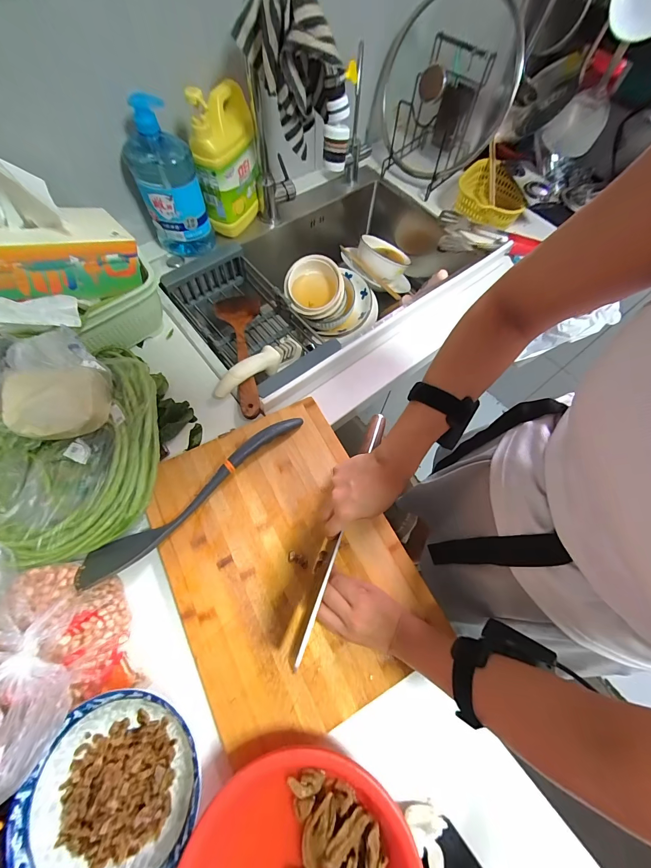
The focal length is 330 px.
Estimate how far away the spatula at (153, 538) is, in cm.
48.1
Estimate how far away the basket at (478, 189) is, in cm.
79.6
